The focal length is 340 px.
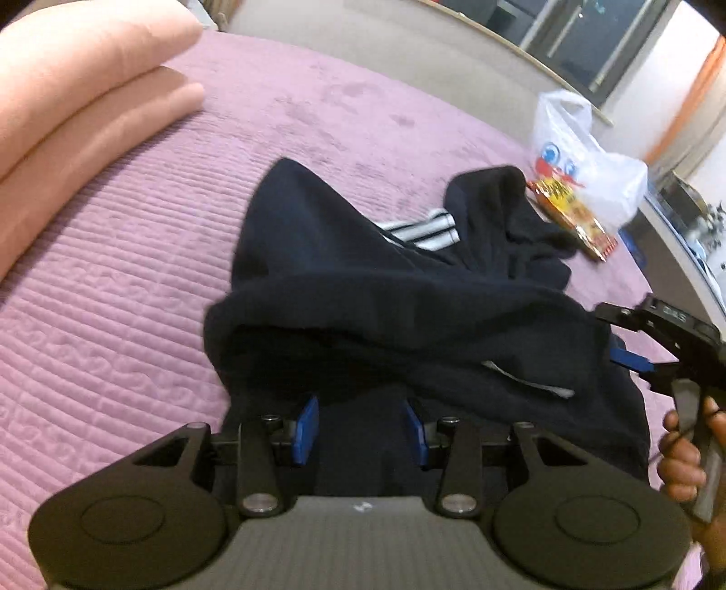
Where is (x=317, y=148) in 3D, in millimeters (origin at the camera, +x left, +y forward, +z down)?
(60, 432, -243)

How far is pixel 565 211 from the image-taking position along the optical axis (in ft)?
1.989

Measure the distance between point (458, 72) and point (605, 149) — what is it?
3.479ft

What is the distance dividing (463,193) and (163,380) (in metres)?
0.416

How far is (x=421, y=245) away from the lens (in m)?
0.347

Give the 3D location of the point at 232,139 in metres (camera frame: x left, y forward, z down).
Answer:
(0.166, 0.374, -0.237)

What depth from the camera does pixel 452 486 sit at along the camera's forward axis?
0.214 feet

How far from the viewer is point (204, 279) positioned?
0.246 meters

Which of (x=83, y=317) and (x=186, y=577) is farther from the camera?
(x=83, y=317)

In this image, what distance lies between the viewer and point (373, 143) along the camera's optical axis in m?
0.507

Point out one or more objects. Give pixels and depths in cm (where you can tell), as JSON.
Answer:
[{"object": "folded peach blanket", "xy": [82, 100]}, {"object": "dark navy hoodie", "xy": [386, 282]}, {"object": "pink quilted bed", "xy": [114, 272], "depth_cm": 21.5}, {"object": "white plastic bag", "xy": [586, 168], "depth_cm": 74.7}, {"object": "red-yellow snack packet", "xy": [572, 213], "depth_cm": 60.7}]

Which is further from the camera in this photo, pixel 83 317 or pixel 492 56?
pixel 492 56

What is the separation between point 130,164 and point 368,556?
0.411 meters

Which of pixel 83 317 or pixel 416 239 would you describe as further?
pixel 416 239

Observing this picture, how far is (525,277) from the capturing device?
394 millimetres

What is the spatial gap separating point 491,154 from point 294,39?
4.148ft

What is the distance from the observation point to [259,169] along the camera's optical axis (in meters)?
0.353

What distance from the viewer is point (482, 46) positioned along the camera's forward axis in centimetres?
120.8
